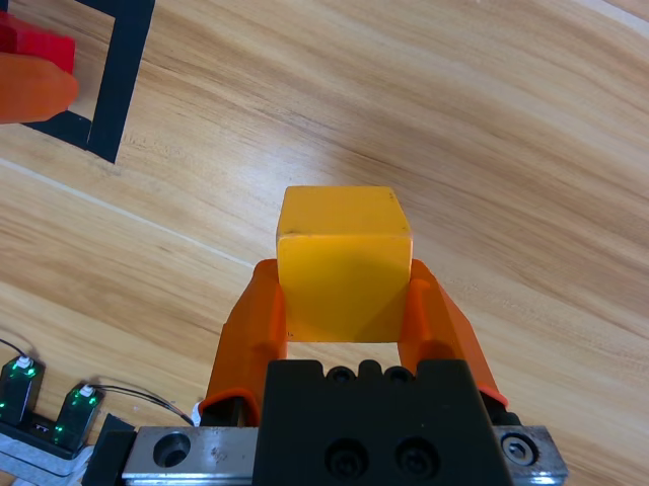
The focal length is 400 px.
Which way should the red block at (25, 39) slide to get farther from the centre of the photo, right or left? left
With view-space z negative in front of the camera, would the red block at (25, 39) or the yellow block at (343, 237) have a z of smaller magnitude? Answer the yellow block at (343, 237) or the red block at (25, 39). the yellow block
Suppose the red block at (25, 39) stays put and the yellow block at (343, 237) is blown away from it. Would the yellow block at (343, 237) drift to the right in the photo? yes
